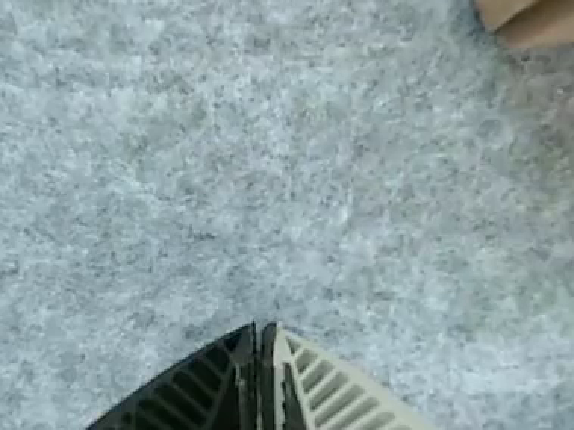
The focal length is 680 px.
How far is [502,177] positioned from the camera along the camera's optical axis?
11.7cm

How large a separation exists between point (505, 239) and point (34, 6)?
0.090m

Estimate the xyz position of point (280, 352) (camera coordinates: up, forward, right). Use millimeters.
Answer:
(-23, 113, -1)

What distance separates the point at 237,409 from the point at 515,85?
71 millimetres

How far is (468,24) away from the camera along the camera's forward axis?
0.114m

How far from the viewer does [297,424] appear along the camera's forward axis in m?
0.102

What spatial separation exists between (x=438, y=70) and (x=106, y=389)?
0.082 meters

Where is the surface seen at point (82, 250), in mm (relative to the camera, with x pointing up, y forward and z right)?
(-6, 123, -37)

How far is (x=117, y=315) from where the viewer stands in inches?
4.87

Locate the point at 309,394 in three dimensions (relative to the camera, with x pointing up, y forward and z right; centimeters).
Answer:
(-2.7, 10.3, 0.3)

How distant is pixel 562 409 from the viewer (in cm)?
12.1

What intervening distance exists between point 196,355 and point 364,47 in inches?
2.30

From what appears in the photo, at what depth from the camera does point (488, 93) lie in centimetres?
11.5

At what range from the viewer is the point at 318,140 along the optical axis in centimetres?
11.8

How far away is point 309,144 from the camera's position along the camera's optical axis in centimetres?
11.8

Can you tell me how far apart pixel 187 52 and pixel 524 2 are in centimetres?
5.6

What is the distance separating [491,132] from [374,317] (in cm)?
3.7

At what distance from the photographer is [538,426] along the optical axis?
0.121m
